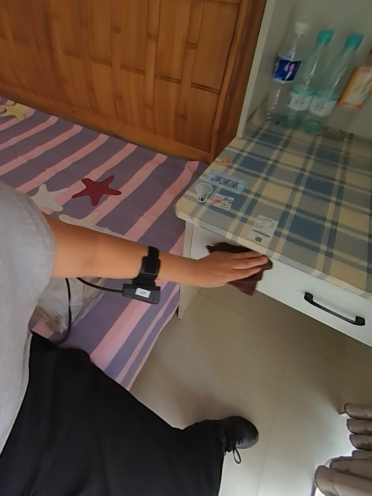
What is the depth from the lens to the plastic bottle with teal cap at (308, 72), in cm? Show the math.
Edges: (326, 29), (288, 127)
Physical span parallel to the image plane ≈ 28.8 cm
Span in the image = √((326 − 288)² + (127 − 29)²) = 105 px
Focal length ≈ 220 px
Depth = focal length × physical span ÷ span in the image = 220 × 28.8 ÷ 105 = 60.3 cm
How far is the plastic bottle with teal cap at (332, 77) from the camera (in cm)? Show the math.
Edges: (356, 32), (308, 133)
Physical span parallel to the image plane ≈ 30.2 cm
Span in the image = √((356 − 308)² + (133 − 32)²) = 112 px
Depth = focal length × physical span ÷ span in the image = 220 × 30.2 ÷ 112 = 59.3 cm
